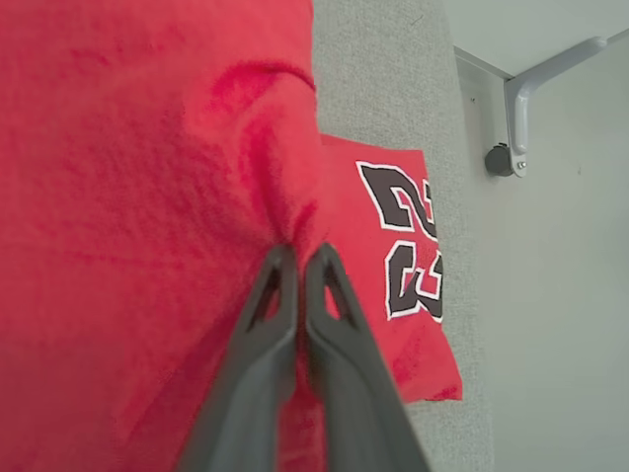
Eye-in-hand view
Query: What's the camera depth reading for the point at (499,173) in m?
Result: The camera is 1.08 metres from the point at (499,173).
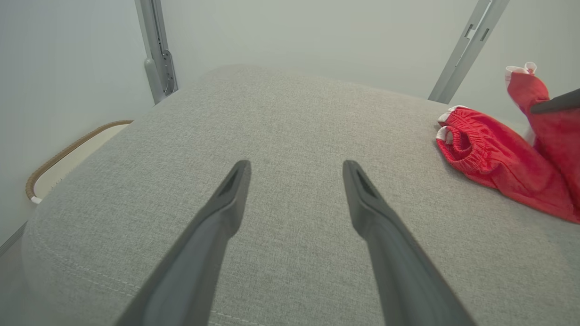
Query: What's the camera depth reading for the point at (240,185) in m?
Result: The camera is 0.09 metres from the point at (240,185).
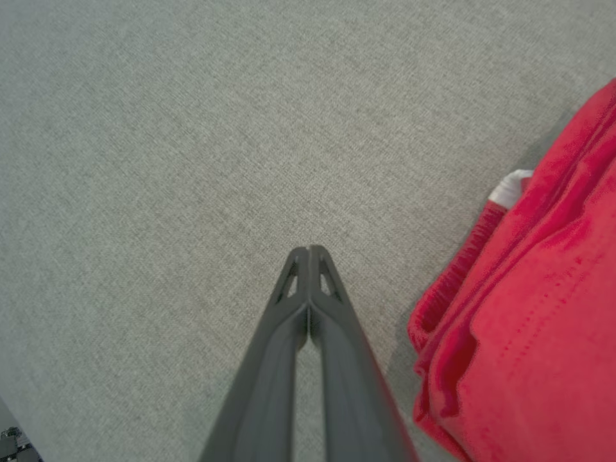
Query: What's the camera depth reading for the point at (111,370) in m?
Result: The camera is 0.15 metres from the point at (111,370).
